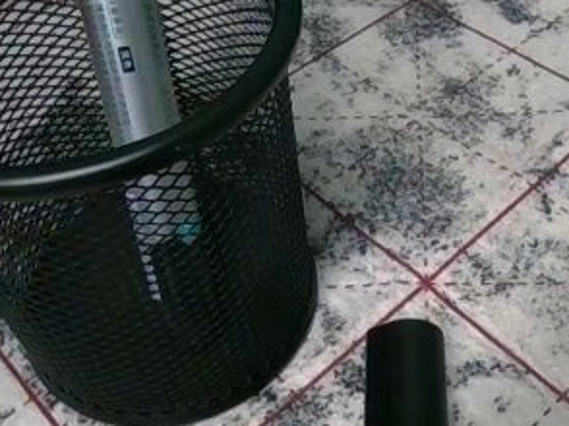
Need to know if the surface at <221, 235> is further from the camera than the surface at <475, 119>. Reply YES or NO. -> NO
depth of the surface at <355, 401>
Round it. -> 20cm
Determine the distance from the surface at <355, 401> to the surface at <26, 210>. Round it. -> 10cm
